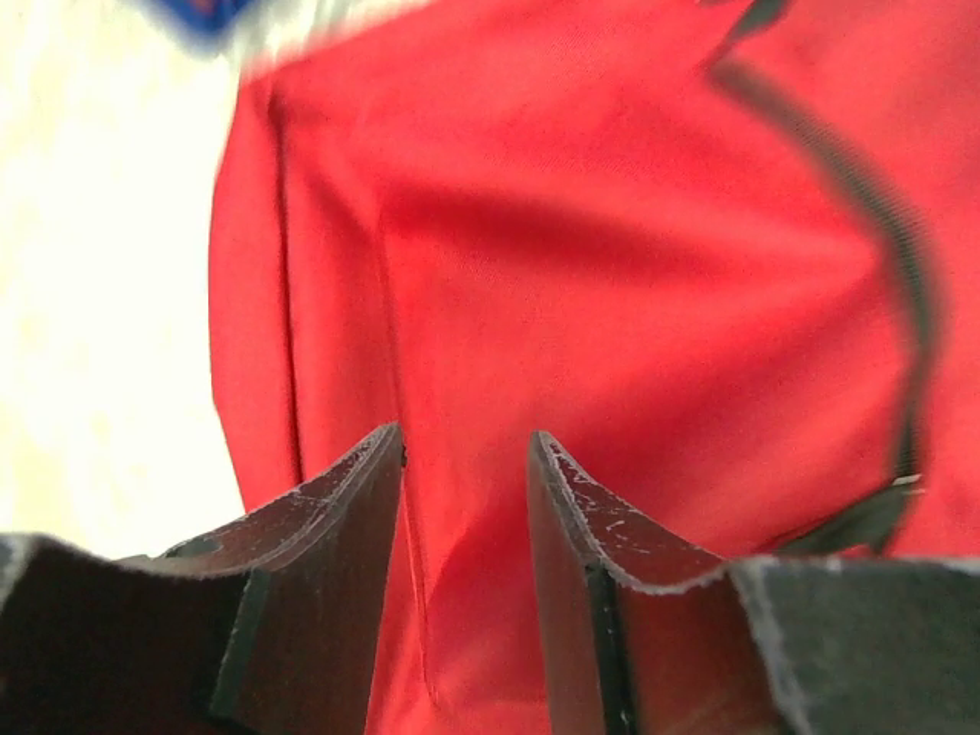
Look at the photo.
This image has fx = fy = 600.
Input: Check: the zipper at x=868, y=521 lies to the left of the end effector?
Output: No
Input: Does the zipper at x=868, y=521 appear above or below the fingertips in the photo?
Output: Below
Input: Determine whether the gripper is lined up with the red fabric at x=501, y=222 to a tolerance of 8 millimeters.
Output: No
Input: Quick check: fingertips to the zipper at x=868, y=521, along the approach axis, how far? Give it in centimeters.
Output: About 1.5 centimeters
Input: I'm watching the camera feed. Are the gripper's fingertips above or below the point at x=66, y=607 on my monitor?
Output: Above
